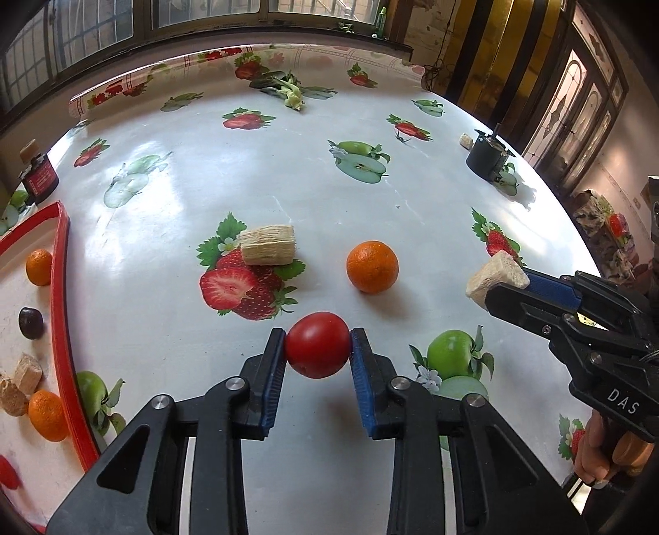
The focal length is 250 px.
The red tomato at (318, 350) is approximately 3.2 centimeters in width.
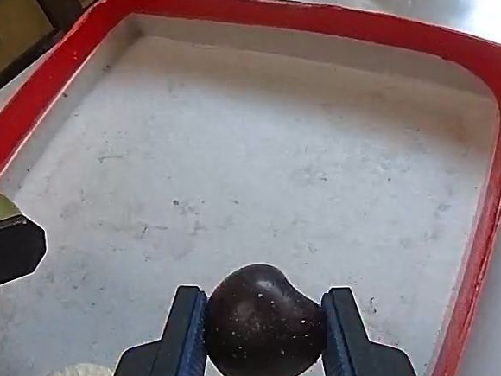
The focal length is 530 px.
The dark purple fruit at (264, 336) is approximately 2.7 centimeters in width.
